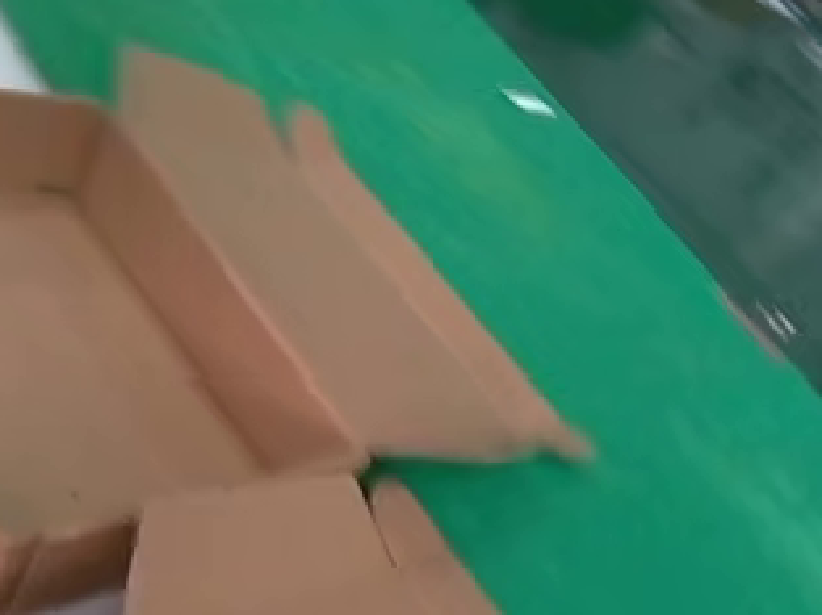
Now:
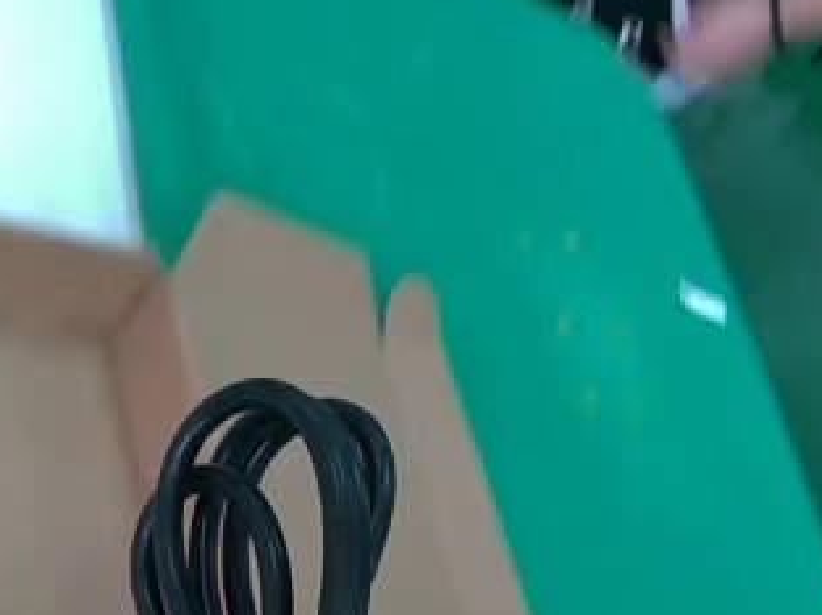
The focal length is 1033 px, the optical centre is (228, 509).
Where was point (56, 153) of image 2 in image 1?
out of view
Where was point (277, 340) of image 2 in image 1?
[219, 156]
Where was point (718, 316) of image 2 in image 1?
[547, 111]
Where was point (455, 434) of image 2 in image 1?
[382, 221]
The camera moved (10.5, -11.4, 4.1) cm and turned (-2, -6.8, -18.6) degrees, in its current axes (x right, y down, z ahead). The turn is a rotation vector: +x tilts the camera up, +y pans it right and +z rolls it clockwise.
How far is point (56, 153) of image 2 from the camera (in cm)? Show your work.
In image 1: out of view, so can't triangulate
Depth ≈ 55.4 cm
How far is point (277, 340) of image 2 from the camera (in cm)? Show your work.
In image 1: (219, 156)
Lens distortion: small
With the camera's turn undone = (219, 156) rotated by (2, 6.8, 18.6) degrees = (463, 147)
Parallax in y = 147 − 340 = -193 px
Pixels from centre = 147 − 509 = -362 px
Depth = (focal length × move down − pixels from centre × move ahead) / parallax = (1033 × (-11.4) − (-362) × 4.1) / (-193) = (-11776.2 − (-1484.2)) / (-193) = -10292 / (-193) = 53.3 cm
